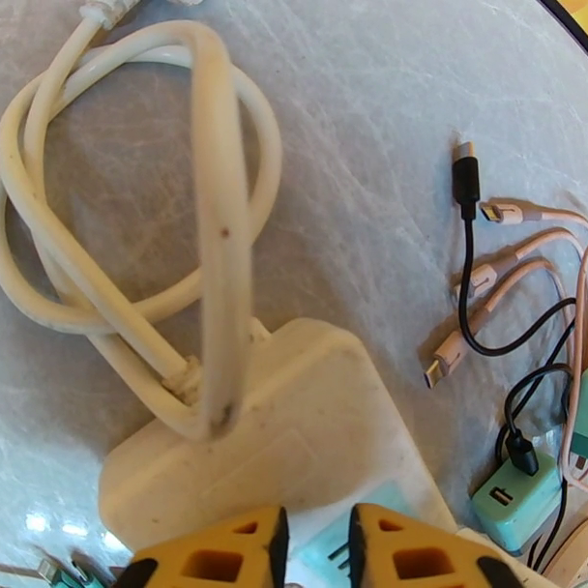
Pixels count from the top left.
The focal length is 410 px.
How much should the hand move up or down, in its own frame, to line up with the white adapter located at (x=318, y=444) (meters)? 0.014 meters up
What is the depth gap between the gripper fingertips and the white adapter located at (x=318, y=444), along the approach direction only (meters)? Roughly 0.009 meters
